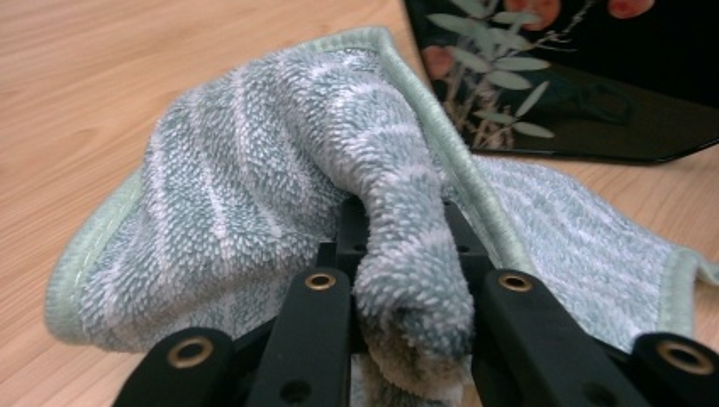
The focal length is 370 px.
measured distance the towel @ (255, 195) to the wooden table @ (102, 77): 19.6 cm.
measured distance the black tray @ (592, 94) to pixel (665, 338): 14.2 cm.
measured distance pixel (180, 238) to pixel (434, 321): 6.4 cm.
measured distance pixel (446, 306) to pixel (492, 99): 13.4 cm.
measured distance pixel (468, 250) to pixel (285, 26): 24.4 cm.
